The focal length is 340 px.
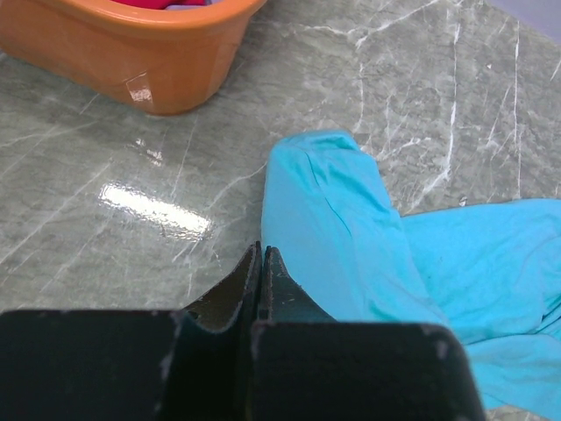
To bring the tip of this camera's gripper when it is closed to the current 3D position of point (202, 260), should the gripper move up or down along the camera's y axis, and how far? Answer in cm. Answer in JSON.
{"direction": "down", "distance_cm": 2.5}

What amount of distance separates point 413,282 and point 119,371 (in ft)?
1.116

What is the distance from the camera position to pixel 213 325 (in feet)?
0.223

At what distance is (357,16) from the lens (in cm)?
39.6

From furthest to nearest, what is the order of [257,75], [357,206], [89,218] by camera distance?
[257,75]
[357,206]
[89,218]

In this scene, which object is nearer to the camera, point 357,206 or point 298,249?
point 298,249

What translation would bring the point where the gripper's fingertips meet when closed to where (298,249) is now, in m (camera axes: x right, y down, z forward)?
(0.022, 0.013, 0.142)

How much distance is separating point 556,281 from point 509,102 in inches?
9.16

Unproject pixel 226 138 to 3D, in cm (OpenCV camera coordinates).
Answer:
(-5.1, -7.2, 33.4)

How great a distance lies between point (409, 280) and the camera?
1.091 ft

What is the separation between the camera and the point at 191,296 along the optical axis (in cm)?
30.5

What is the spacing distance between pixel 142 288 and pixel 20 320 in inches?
11.14

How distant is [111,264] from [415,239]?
0.980ft

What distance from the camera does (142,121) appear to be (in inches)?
12.36

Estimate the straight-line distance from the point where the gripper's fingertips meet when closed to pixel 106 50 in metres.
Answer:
0.152

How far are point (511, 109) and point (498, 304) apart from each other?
255 millimetres

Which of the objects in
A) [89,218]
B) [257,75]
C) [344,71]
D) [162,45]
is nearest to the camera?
[162,45]

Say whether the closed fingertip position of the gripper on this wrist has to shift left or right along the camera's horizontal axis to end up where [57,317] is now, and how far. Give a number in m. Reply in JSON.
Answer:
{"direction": "left", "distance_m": 0.016}

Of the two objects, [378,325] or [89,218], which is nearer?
[378,325]

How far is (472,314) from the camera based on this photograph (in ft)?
1.206

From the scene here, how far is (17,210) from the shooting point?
0.277 meters

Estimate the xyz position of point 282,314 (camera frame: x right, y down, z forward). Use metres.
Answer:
(0.001, 0.023, 0.078)

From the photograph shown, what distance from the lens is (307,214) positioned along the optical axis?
29.8 centimetres

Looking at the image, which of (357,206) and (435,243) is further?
(435,243)

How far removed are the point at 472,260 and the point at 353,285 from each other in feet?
0.537

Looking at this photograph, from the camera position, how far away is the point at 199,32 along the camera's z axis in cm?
16.9

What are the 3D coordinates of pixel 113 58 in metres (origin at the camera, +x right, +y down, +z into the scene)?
(-0.099, -0.093, 0.204)
